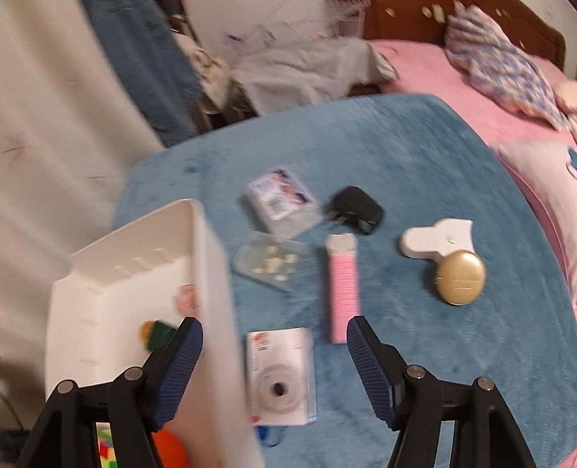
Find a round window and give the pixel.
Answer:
(280, 376)

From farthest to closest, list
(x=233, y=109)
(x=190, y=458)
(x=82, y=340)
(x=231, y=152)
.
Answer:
(x=233, y=109) > (x=231, y=152) > (x=82, y=340) > (x=190, y=458)

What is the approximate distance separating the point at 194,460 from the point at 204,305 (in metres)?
0.17

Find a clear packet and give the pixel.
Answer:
(268, 261)

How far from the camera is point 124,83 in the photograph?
1.537ft

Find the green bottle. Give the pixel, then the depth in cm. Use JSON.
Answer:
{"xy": [157, 332], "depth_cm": 22.8}

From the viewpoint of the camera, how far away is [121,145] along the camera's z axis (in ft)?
1.52

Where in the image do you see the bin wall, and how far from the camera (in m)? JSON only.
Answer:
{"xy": [205, 276], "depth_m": 0.203}

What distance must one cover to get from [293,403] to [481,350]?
0.616ft

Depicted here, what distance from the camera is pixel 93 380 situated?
231 mm

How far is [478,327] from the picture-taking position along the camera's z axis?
193 mm

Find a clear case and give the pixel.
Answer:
[278,196]

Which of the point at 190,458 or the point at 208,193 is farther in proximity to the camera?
the point at 208,193

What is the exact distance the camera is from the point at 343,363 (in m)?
0.21

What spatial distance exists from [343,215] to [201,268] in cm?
16.1

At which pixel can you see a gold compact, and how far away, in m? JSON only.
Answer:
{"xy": [460, 278], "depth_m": 0.202}

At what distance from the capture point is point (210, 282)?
210 millimetres

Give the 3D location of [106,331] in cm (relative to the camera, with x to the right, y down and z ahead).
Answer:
(-25.1, 13.1, 27.3)

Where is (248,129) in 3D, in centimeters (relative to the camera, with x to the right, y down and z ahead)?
(-7.0, -19.2, 44.1)

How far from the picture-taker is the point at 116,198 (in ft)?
1.43

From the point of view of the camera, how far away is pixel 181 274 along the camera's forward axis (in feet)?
0.98

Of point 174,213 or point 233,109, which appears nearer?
point 174,213
